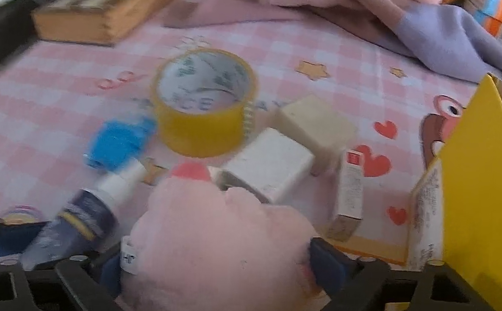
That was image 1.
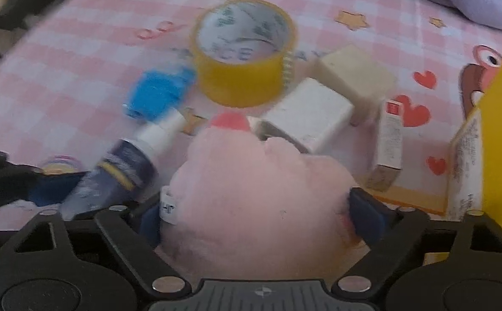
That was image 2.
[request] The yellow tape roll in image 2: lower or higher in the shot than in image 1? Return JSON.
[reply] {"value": "higher"}
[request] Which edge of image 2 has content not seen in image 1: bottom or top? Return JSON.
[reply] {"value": "bottom"}
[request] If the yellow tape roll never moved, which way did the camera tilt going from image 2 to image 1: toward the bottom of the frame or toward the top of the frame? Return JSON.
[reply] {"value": "toward the top of the frame"}
